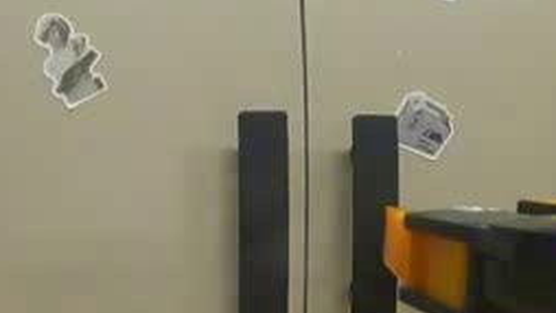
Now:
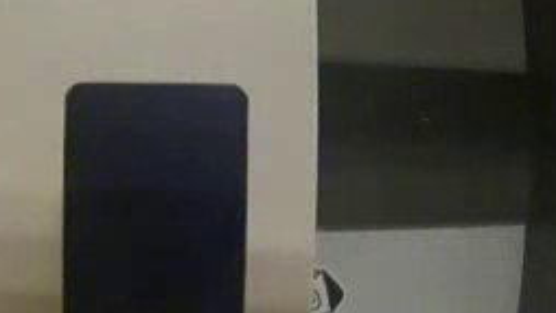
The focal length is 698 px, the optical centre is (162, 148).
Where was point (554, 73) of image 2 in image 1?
hidden
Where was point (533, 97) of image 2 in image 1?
hidden
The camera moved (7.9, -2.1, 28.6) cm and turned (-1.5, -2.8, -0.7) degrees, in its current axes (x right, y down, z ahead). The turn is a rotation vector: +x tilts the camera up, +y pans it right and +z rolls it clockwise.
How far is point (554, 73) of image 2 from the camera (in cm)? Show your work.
In image 1: hidden, so can't triangulate
Depth ≈ 40.2 cm
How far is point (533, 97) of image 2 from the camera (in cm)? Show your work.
In image 1: hidden, so can't triangulate
Depth ≈ 42.7 cm
